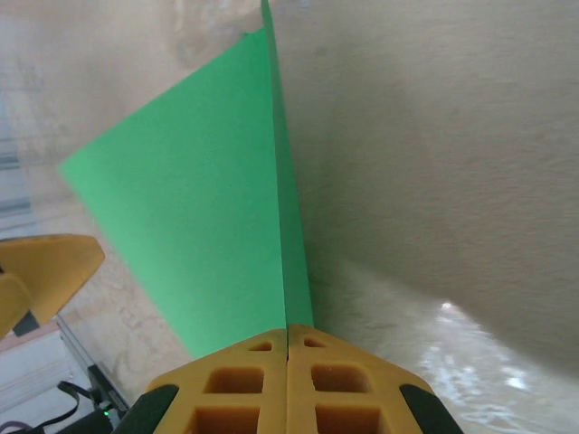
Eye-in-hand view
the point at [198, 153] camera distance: 16.6 cm
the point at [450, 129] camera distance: 8.5 cm
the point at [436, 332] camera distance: 10.1 cm
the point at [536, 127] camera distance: 7.3 cm
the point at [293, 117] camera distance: 12.0 cm
